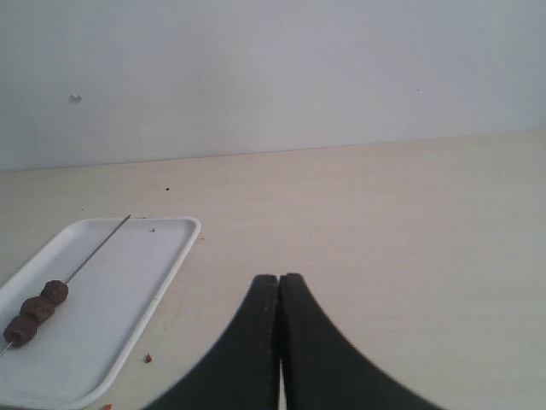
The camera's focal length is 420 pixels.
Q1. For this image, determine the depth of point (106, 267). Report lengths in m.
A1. Maybe 0.465 m.

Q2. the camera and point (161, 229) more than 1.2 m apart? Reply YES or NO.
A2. NO

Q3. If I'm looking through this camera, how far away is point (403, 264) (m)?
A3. Roughly 0.419 m.

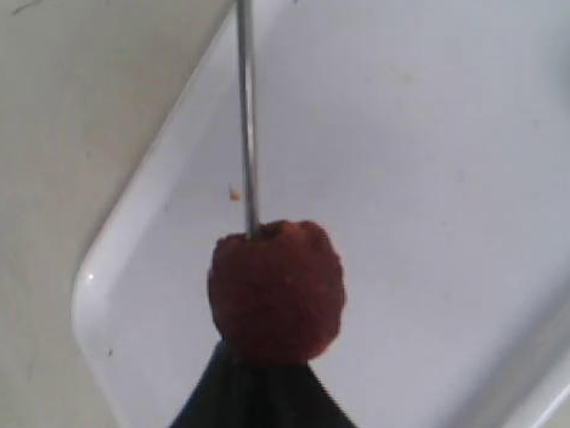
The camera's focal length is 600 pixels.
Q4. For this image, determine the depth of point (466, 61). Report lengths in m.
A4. Maybe 0.201 m.

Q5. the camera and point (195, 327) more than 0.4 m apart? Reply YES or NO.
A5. NO

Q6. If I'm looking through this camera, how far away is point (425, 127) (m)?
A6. Roughly 0.204 m.

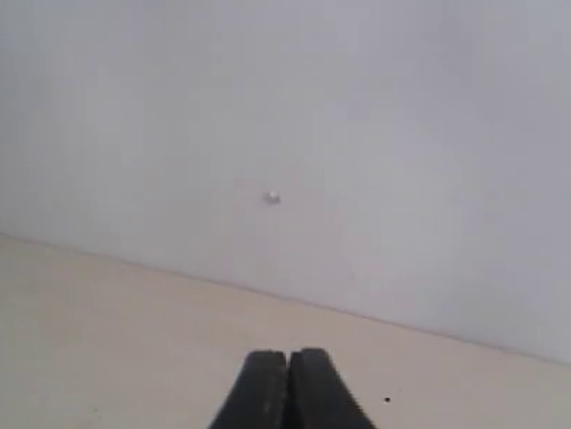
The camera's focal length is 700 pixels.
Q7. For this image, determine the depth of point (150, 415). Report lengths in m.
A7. Maybe 0.613 m.

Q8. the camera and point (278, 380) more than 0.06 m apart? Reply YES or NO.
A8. YES

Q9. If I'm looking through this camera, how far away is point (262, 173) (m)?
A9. Roughly 0.701 m.

